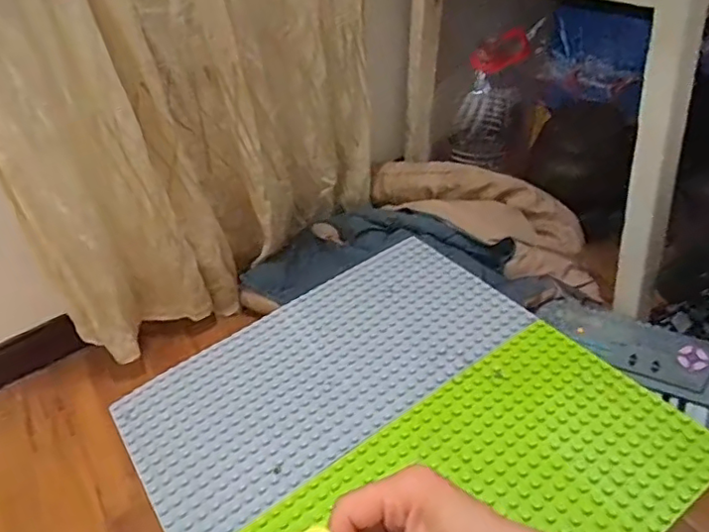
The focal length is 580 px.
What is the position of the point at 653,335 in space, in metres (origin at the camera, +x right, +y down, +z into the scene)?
(0.518, 0.119, 1.026)

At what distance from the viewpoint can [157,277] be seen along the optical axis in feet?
3.707

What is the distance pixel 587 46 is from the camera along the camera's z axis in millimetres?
1259

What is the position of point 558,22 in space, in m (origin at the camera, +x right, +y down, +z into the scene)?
(0.454, -0.544, 1.292)

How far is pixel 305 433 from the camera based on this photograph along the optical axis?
26.38 inches

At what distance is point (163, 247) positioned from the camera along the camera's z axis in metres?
1.107

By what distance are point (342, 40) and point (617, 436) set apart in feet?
2.860

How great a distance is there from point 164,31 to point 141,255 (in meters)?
0.404

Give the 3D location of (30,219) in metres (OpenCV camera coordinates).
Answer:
(-0.541, -0.078, 0.954)

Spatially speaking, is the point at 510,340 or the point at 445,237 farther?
the point at 445,237

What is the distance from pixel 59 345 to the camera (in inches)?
47.52

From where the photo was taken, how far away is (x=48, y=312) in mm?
1086

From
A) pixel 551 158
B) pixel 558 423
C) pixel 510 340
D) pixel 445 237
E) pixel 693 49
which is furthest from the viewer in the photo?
pixel 551 158

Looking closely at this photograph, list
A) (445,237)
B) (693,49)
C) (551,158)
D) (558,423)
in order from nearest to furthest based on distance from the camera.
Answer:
(558,423) < (693,49) < (445,237) < (551,158)

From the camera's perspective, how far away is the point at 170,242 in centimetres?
110.8

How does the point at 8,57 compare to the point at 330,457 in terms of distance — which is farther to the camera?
the point at 8,57

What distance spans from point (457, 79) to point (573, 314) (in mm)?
545

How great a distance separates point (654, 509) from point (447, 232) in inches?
27.62

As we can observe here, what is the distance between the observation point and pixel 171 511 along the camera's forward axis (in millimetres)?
618

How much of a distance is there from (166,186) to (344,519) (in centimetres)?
86.6

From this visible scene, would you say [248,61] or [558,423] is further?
[248,61]

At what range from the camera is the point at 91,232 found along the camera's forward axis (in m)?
1.009

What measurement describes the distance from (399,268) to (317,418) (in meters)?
0.275
